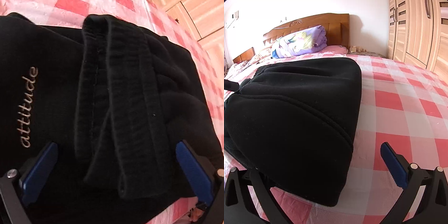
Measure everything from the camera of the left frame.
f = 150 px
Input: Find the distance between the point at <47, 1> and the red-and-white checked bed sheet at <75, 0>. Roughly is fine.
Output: 50 mm
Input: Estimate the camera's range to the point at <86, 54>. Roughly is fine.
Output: 126 mm
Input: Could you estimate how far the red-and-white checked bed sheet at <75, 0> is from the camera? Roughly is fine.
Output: 165 mm
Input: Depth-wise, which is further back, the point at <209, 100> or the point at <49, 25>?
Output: the point at <209, 100>
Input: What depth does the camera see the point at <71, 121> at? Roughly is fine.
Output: 115 mm
